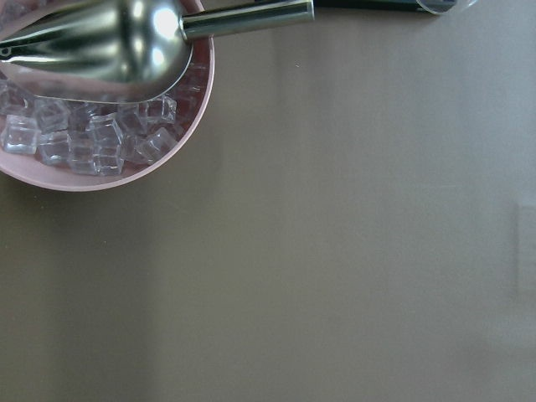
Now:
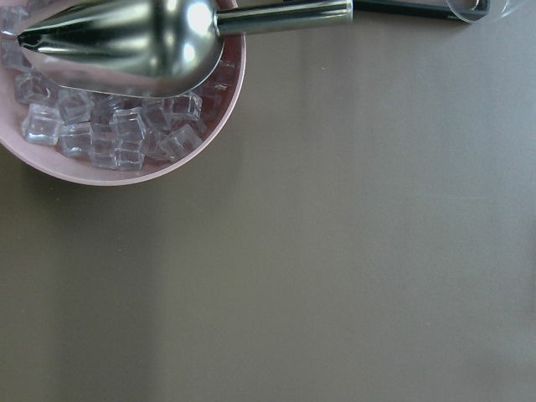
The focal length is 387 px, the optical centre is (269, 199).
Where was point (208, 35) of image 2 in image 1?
[175, 39]
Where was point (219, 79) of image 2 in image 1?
[192, 81]
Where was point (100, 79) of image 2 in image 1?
[73, 87]
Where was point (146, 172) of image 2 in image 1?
[124, 176]
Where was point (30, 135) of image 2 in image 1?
[9, 145]
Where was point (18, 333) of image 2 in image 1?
[10, 341]
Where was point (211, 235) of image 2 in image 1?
[195, 235]
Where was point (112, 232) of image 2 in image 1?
[97, 237]
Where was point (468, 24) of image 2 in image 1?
[437, 16]
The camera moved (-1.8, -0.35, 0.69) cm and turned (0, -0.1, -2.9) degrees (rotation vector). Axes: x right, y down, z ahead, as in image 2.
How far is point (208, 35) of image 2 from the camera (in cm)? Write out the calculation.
Same point in image 1: (175, 39)
Lens distortion: small
Corrected for the turn = (175, 39) rotated by (0, 0.1, 2.9) degrees = (184, 35)
Disparity in x = 184 - 208 = -24 px
Pixels from centre = 184 - 269 = -85 px
Depth = (focal length × move right - pixels from centre × move ahead) / disparity = (387 × (-1.8) - (-85) × 0.69) / (-24) = (-696.6 - (-58.65)) / (-24) = -637.95 / (-24) = 26.6 cm
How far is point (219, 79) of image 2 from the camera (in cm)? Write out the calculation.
Same point in image 1: (192, 81)
Lens distortion: small
Corrected for the turn = (192, 81) rotated by (0, 0.1, 2.9) degrees = (199, 77)
Disparity in x = 199 - 219 = -20 px
Pixels from centre = 199 - 269 = -70 px
Depth = (focal length × move right - pixels from centre × move ahead) / disparity = (387 × (-1.8) - (-70) × 0.69) / (-20) = (-696.6 - (-48.3)) / (-20) = -648.3 / (-20) = 32.4 cm
